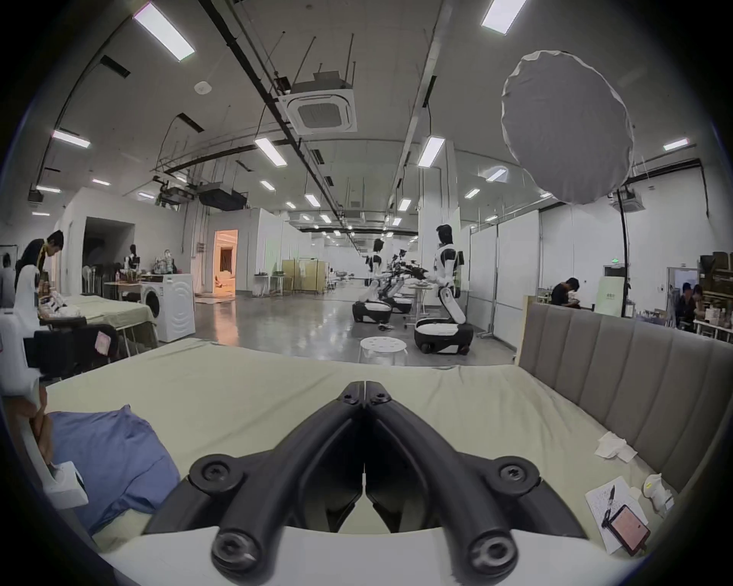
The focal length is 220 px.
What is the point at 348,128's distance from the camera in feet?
9.145

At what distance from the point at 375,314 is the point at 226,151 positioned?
4.984m

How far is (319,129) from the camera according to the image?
2776 mm

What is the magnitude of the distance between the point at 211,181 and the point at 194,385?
8204mm

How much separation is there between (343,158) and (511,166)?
583.5cm

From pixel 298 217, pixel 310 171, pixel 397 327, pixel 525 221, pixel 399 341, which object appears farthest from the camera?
pixel 298 217

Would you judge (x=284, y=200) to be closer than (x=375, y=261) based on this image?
No

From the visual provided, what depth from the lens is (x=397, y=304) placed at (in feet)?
15.520

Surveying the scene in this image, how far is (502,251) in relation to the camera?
275.3 cm

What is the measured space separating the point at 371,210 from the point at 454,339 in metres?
7.348

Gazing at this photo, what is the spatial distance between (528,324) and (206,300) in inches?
277.17

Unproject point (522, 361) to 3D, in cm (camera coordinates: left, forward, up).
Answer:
(-80.4, 89.7, -35.6)

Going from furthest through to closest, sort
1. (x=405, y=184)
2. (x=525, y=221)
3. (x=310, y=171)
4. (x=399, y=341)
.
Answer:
1. (x=405, y=184)
2. (x=310, y=171)
3. (x=525, y=221)
4. (x=399, y=341)

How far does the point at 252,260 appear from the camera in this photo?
21.024ft

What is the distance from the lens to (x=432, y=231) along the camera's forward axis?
560.6 centimetres

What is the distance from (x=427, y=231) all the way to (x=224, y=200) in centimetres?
628.8

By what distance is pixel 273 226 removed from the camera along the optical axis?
7120mm

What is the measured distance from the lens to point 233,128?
3984mm

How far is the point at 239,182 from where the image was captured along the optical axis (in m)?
6.579

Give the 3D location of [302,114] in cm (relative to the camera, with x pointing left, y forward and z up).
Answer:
(93.9, 235.9, 260.2)

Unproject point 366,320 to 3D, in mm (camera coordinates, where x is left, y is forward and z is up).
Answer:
(7, 3832, -483)

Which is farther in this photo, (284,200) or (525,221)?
(284,200)

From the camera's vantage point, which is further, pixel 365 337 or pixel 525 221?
pixel 365 337
